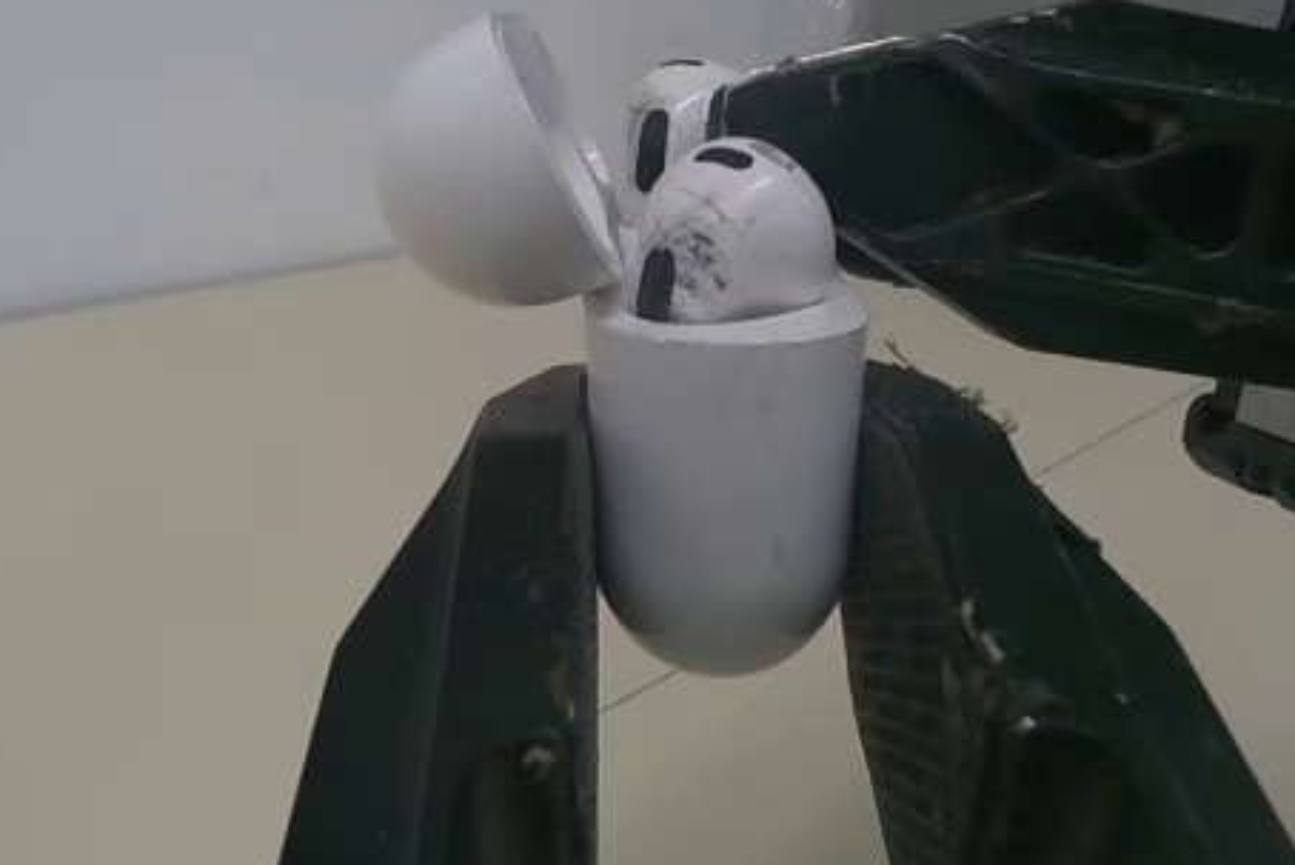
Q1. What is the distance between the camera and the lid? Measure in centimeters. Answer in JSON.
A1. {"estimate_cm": 7.7}

